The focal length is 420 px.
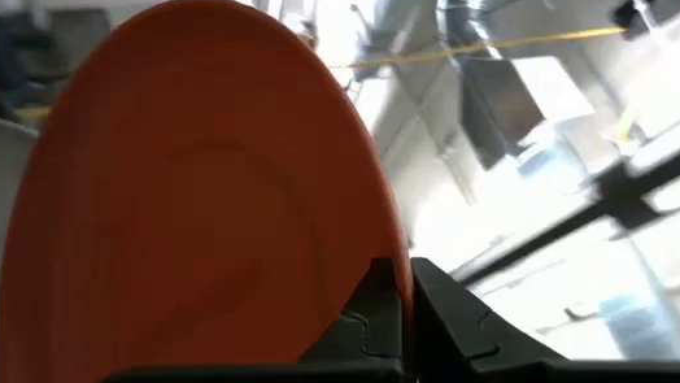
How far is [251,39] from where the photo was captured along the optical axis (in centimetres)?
13.5

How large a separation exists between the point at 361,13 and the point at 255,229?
345.0 centimetres

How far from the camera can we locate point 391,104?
3734 mm

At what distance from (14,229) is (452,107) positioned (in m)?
3.125

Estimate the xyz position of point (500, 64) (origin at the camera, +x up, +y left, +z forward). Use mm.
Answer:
(638, -806, 2085)

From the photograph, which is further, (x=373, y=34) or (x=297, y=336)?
(x=373, y=34)

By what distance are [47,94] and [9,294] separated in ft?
9.666

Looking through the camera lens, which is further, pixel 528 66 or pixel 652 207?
pixel 528 66

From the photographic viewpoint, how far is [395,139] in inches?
148.05

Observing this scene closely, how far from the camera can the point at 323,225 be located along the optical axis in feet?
0.431

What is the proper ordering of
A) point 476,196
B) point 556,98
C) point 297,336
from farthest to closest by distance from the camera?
1. point 476,196
2. point 556,98
3. point 297,336

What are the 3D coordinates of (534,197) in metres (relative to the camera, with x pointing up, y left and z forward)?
(-0.032, -0.954, 2.015)

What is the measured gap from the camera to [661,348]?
1.578 m

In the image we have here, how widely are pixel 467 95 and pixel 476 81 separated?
0.100m

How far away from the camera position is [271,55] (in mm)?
132

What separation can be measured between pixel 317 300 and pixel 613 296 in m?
2.039

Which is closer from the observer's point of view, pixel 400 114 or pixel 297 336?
pixel 297 336

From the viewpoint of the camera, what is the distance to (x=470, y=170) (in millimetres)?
2985

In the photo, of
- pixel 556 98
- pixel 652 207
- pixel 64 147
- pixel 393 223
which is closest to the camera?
pixel 393 223

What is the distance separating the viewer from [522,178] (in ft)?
6.749

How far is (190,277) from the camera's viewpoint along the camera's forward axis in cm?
16.0

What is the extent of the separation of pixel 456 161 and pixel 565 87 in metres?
1.167

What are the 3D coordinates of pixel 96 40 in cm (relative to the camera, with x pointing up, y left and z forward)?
(100.3, 162.0, 290.9)
